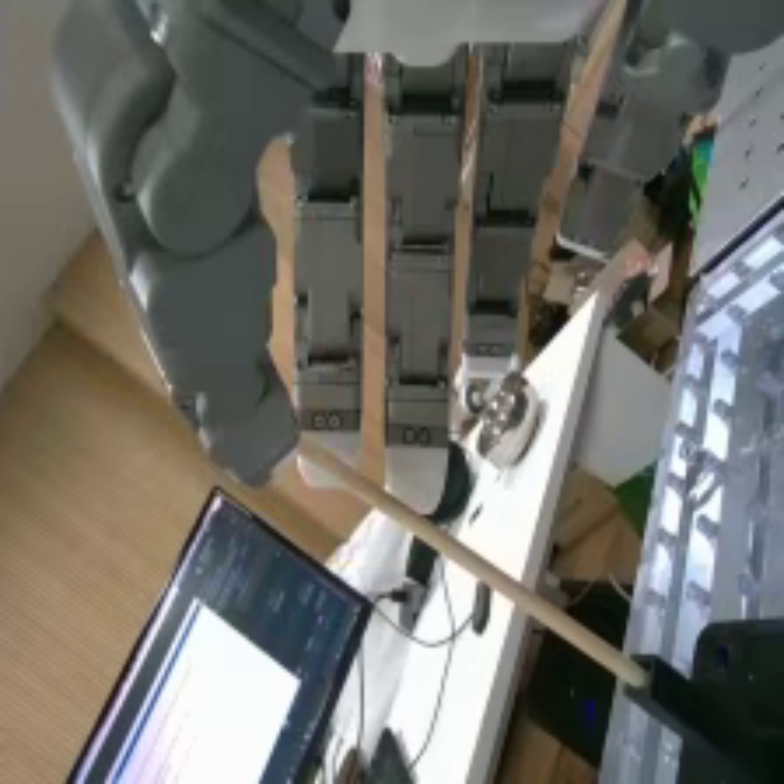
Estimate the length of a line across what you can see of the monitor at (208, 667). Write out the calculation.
Physical size: about 31.5 cm
Edges: (144, 635), (322, 725)
Size in pixels = sqrt((322 - 144)^2 + (725 - 635)^2) = 199 px
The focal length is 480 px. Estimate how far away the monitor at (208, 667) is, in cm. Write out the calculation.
Depth = focal length * physical size / size in pixels = 480 * 31.5 / 199 = 76.0 cm
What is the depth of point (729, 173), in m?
0.33
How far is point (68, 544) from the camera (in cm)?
228.7
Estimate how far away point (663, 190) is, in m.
2.00
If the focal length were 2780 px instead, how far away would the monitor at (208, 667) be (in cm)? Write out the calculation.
Depth = focal length * physical size / size in pixels = 2780 * 31.5 / 199 = 440.1 cm
